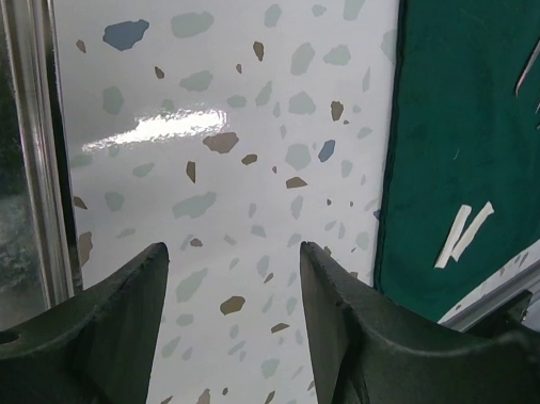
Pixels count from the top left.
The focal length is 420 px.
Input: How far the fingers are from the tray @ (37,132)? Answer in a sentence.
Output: It's 92 mm.
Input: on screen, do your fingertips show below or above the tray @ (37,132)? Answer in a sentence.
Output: The fingertips appear below the tray @ (37,132) in the picture.
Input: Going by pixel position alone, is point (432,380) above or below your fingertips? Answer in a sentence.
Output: In the picture, point (432,380) is below the fingertips.
